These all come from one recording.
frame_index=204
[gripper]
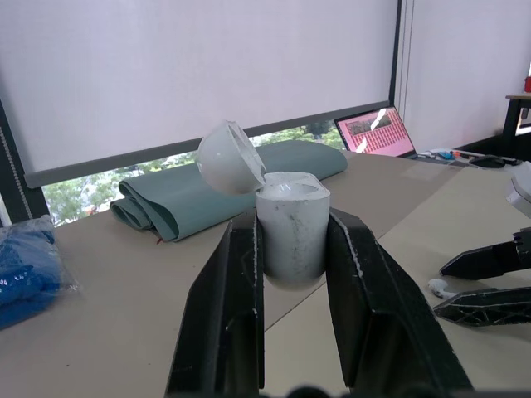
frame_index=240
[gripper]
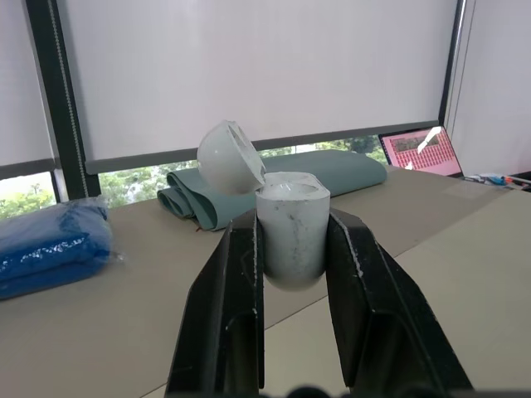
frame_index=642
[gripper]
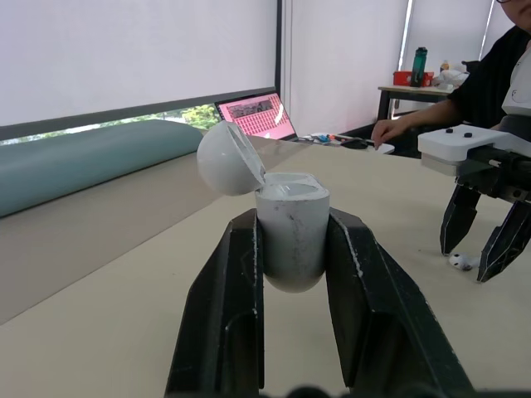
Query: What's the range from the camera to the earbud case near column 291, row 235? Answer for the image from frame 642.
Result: 81mm
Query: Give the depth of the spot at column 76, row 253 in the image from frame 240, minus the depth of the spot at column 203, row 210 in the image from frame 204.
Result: -113mm
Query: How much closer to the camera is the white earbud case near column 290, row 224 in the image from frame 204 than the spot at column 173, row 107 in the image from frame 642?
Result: 929mm
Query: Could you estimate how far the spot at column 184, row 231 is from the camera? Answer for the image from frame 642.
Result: 355mm
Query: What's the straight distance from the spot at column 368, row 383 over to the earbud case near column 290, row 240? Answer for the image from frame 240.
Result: 35mm
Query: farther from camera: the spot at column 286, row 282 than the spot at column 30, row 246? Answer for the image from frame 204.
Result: no
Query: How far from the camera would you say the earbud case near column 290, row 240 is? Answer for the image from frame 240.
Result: 82mm
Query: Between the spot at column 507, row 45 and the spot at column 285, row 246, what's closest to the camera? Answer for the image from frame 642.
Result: the spot at column 285, row 246
